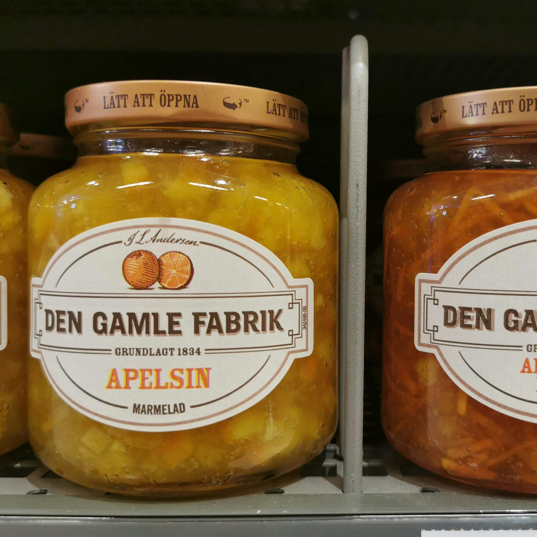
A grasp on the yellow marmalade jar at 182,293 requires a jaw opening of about 3 inches.
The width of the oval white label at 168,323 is 3 inches.
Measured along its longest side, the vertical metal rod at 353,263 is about 5 inches.
